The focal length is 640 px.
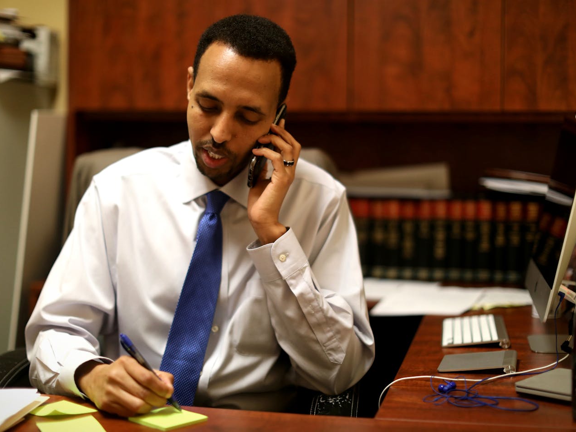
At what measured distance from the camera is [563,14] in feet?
6.70

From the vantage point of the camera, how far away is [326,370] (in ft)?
4.39

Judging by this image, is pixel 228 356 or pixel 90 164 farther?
pixel 90 164

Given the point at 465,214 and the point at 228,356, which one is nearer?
the point at 228,356

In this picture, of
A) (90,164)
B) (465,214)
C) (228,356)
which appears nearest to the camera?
(228,356)

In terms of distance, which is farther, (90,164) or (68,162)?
(68,162)

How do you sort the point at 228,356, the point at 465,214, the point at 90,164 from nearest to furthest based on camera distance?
the point at 228,356 → the point at 90,164 → the point at 465,214

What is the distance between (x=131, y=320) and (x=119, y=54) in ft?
4.20

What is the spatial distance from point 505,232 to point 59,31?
187 cm

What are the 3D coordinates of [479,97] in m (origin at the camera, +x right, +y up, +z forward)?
(0.64, 0.39, 2.13)

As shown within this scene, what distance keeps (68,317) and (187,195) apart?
36cm

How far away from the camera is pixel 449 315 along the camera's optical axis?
1.77 m

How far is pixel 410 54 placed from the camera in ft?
7.08

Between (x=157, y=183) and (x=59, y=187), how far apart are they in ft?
3.21

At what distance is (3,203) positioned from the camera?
7.39 feet

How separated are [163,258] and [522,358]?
78 cm

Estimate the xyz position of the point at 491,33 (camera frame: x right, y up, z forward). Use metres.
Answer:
(0.67, 0.60, 2.10)

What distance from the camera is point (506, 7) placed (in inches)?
82.0

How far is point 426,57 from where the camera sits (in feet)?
7.05

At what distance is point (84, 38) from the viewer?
93.1 inches

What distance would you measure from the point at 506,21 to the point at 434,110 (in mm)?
359

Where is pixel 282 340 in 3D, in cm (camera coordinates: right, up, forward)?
(-1, -26, 136)

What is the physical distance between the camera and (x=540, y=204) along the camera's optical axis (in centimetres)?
220
